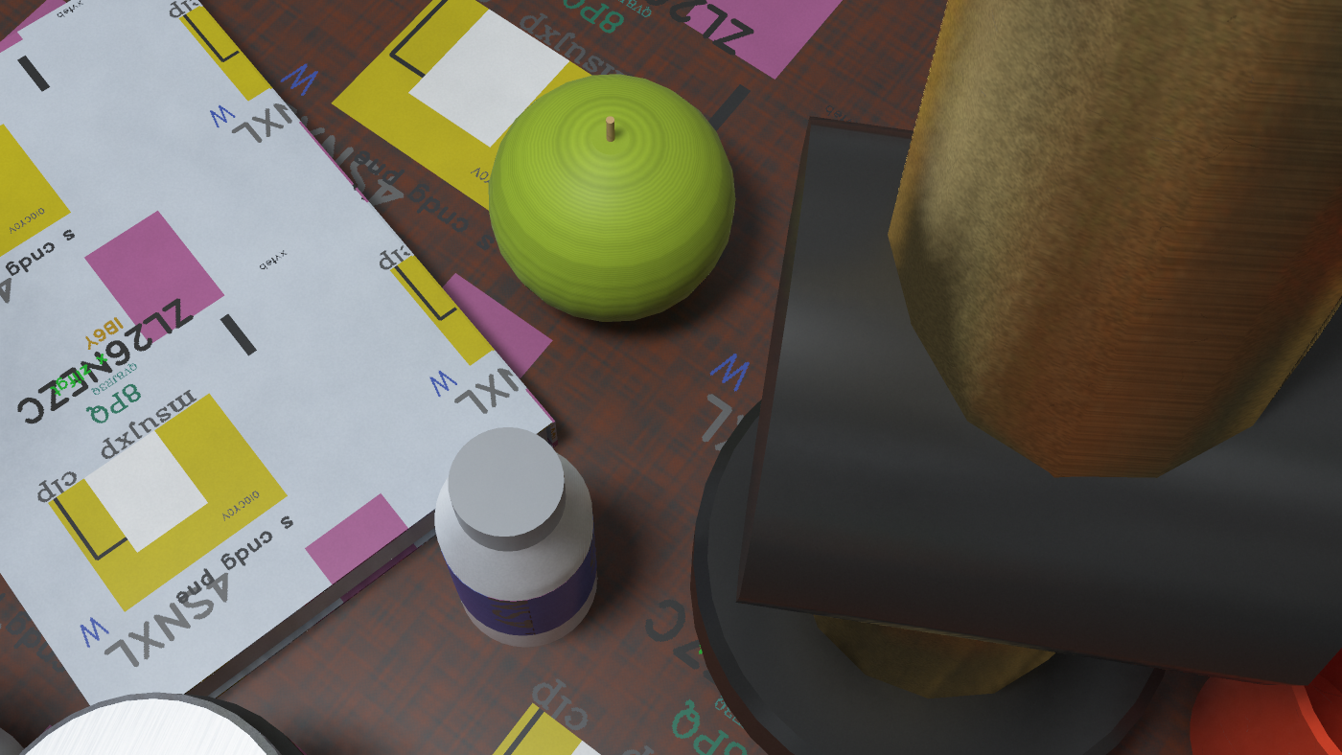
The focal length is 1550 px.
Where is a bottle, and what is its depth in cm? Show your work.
Position in the image: (518, 537)
Endpoints: (439, 543), (593, 530)
Apparent size = sqrt((593 - 439)**2 + (543 - 530)**2) = 155 px
Real size ~ 4.2 cm
Depth = focal length * real size / apparent size = 1550 * 4.2 / 155 = 42.0 cm
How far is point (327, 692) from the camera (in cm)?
47.1
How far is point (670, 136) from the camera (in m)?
0.470
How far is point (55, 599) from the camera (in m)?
0.458
